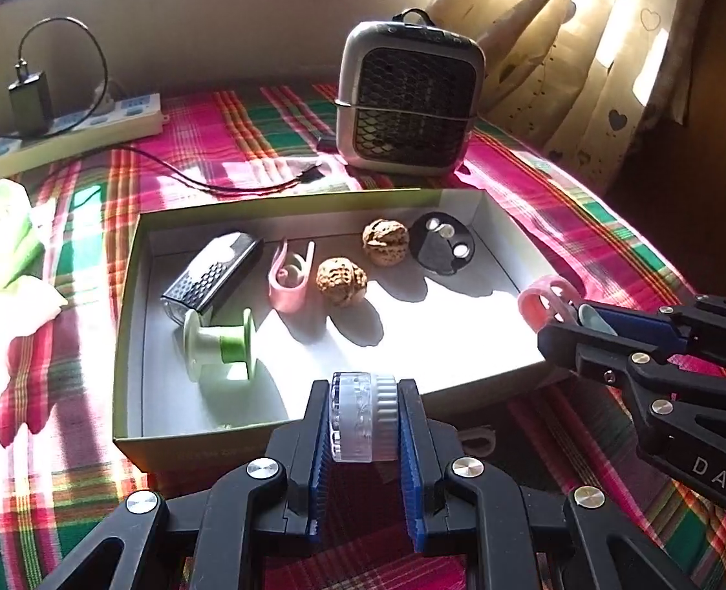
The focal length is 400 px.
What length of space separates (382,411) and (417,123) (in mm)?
266

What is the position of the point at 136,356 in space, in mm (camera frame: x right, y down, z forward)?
(-110, 30, 169)

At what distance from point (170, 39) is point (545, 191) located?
52.0cm

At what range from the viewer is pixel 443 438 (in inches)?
3.50

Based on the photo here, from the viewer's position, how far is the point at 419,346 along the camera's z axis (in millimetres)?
215

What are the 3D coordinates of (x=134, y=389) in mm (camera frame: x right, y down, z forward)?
(-104, 44, 157)

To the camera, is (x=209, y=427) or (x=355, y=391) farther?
(x=209, y=427)

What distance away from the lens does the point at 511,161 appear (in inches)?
16.46

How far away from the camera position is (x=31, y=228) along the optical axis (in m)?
0.202

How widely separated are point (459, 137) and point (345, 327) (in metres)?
0.200

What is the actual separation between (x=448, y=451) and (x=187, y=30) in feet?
1.920

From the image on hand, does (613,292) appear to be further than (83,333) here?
Yes

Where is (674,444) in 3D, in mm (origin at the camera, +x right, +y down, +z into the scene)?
(83, 40, 77)

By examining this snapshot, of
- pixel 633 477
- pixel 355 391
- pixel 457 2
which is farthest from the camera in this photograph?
pixel 457 2

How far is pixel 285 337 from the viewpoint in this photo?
20.6cm

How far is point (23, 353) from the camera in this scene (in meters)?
0.167

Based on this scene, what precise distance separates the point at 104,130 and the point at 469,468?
16.83 inches

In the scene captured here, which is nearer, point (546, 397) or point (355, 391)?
point (355, 391)

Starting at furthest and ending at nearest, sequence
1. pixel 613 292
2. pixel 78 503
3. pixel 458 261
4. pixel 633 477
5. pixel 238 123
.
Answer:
pixel 238 123 → pixel 613 292 → pixel 458 261 → pixel 633 477 → pixel 78 503

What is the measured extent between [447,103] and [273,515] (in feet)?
1.019

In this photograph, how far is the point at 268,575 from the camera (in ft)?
0.414

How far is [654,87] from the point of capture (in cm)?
62.6

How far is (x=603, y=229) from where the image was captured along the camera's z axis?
34.7 cm
